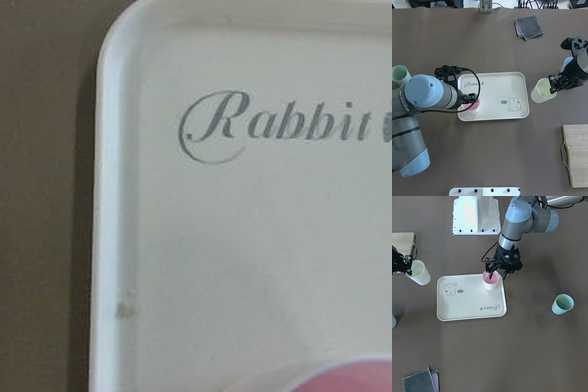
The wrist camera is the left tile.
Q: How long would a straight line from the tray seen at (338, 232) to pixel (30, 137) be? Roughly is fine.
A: 0.11 metres.
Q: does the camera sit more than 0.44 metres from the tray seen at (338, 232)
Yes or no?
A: No.
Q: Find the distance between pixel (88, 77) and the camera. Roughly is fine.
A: 0.24 metres.
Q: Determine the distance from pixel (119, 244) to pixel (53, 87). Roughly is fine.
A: 0.06 metres.
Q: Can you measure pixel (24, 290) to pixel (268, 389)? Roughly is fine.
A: 0.09 metres.
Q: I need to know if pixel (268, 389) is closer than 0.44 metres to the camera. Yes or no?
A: Yes.
